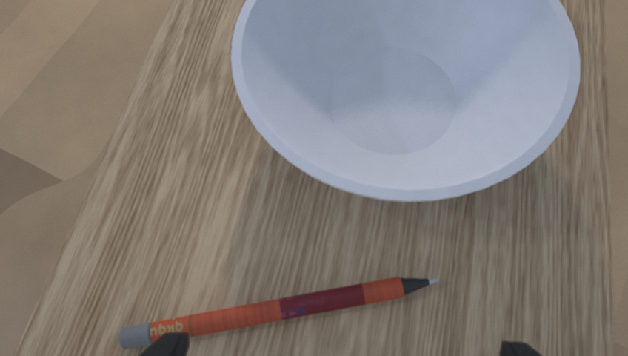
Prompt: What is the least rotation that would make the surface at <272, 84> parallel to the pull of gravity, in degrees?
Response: 41

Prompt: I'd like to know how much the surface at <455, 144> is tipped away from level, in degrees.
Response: 41

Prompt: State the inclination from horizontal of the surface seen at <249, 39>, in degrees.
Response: 70

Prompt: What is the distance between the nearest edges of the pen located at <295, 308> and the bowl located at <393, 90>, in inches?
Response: 1.3

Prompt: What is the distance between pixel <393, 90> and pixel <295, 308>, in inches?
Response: 4.4

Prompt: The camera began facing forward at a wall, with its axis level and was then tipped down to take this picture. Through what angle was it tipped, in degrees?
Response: 65

